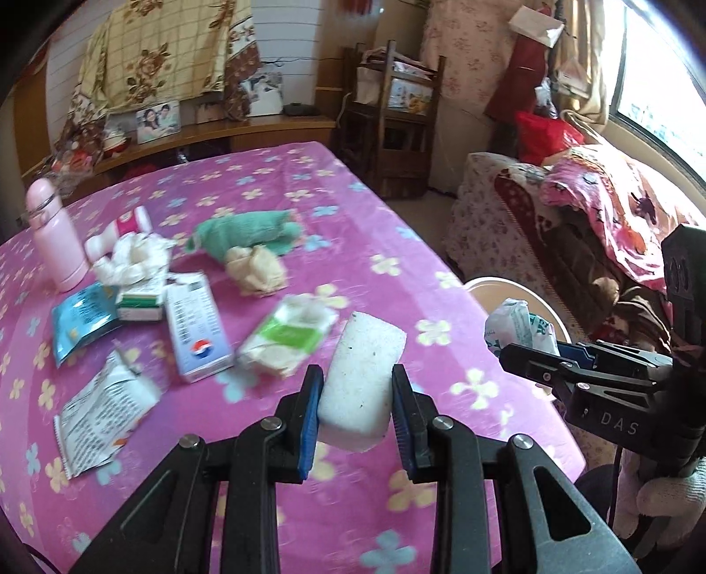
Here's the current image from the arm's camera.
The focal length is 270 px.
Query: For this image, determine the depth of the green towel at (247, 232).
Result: around 0.264 m
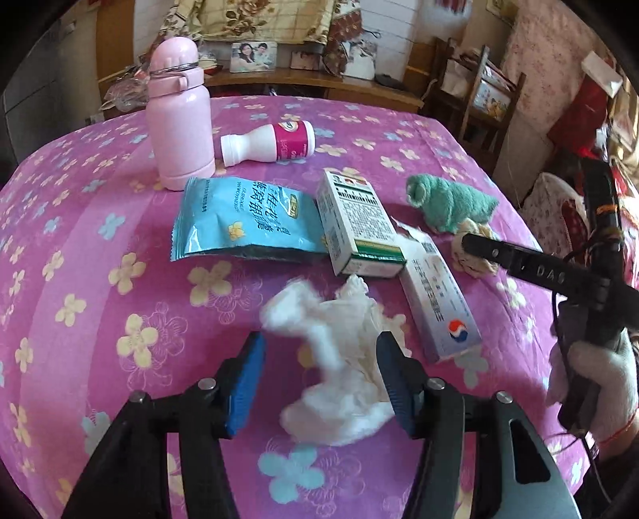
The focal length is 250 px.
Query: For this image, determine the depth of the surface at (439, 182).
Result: around 0.207 m
